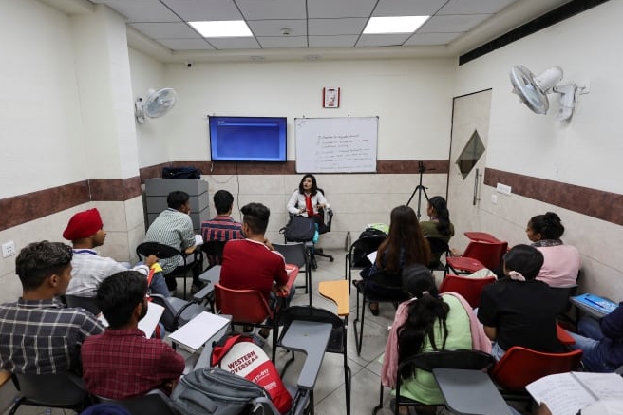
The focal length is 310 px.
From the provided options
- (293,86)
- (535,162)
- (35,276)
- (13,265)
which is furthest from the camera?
(293,86)

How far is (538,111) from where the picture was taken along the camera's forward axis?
2704 mm

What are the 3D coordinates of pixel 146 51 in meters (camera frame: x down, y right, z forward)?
(-2.07, -2.19, 4.01)

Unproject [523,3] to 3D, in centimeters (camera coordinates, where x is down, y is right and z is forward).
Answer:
(-182, 188, 280)

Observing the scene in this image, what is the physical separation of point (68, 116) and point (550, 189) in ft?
14.6

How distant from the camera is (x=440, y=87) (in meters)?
4.72

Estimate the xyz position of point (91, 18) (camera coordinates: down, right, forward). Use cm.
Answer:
(-175, -203, 277)

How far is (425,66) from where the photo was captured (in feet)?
15.3

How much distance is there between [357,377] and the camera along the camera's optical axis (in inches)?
93.8

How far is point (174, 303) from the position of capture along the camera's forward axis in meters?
2.33

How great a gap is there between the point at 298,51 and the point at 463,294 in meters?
3.57

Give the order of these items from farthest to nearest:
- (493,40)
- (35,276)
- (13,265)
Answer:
(493,40), (13,265), (35,276)

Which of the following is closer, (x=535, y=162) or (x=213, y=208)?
(x=535, y=162)

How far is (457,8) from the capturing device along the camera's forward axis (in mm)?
2986

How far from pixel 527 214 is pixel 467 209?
1186mm

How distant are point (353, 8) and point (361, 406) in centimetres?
329

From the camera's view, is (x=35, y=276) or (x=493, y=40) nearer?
(x=35, y=276)

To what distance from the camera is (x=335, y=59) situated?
4.58m

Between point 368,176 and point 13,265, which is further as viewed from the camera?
point 368,176

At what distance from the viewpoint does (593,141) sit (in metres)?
2.50

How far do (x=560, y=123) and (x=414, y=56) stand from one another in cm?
237

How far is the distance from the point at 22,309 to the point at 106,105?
2166mm

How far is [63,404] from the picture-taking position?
156cm
